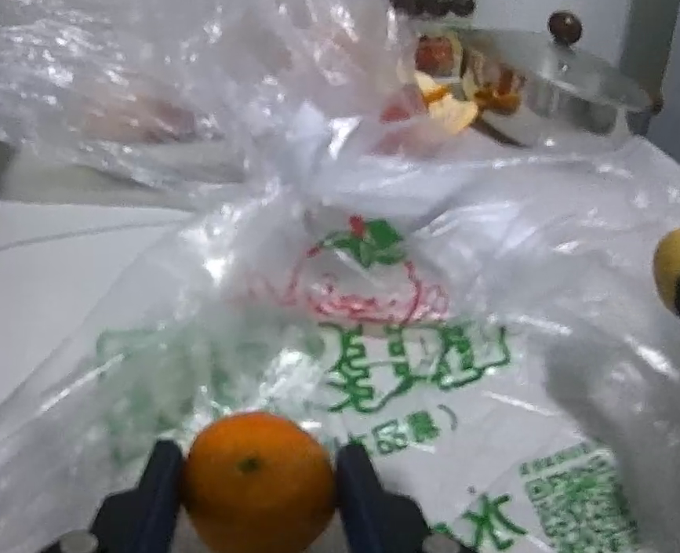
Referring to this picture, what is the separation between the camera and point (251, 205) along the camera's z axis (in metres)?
0.159

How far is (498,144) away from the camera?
13.66 inches

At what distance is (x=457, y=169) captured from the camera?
19.0cm

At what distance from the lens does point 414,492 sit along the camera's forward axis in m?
0.140

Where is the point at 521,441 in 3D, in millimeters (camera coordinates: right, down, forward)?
(68, 57, 158)

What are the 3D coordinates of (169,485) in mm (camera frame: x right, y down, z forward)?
(-36, 45, 92)

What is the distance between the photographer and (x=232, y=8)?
0.640ft

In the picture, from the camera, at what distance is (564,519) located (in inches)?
5.34

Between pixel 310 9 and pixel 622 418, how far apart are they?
0.235 metres

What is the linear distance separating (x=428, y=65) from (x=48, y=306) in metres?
0.362

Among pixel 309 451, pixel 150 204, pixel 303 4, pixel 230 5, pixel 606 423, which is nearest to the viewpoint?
pixel 309 451

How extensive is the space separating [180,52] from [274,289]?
4.80 inches

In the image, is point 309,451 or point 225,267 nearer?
point 309,451

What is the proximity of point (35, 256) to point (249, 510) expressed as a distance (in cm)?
19.1

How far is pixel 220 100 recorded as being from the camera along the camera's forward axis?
0.202 meters

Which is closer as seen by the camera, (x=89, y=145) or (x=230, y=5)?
(x=230, y=5)

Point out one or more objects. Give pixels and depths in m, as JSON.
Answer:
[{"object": "small orange", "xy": [258, 487], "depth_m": 0.099}, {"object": "flat printed plastic bag", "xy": [386, 340], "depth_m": 0.188}]

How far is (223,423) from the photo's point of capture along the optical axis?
0.112 metres
